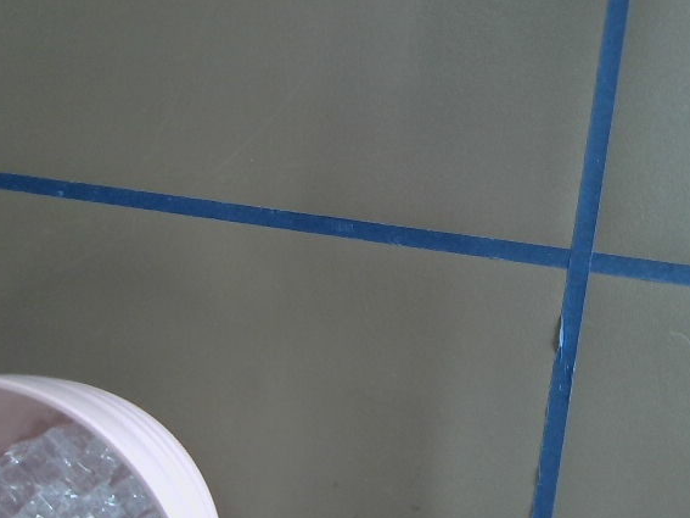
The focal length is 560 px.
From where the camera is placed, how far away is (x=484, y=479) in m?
0.289

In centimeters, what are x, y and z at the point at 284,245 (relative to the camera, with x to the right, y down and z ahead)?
(-3.3, -0.7, 30.7)

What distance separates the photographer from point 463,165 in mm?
290

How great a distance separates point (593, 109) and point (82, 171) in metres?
0.282

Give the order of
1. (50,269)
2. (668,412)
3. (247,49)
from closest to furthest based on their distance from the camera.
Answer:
(668,412)
(247,49)
(50,269)

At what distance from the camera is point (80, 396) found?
24.1 centimetres

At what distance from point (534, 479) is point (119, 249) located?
0.840ft

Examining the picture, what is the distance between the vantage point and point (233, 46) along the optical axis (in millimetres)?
311

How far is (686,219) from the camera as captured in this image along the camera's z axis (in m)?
0.272

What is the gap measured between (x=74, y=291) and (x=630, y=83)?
1.053 ft

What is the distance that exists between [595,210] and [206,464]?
247mm

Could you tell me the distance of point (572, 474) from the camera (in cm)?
28.2

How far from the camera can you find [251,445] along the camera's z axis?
0.310 meters

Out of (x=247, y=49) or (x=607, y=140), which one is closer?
(x=607, y=140)

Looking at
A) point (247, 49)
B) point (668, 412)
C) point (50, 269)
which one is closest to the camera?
point (668, 412)

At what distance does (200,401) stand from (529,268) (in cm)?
19.2

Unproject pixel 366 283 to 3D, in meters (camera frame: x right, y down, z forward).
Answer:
(0.012, 0.013, 0.299)

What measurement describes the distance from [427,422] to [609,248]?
0.128 meters

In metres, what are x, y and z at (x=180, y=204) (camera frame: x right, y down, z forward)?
(-0.092, -0.031, 0.317)

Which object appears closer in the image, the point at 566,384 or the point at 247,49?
the point at 566,384

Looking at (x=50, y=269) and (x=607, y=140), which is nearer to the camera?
(x=607, y=140)

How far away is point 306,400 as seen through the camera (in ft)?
1.001

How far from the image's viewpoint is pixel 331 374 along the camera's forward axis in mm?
302
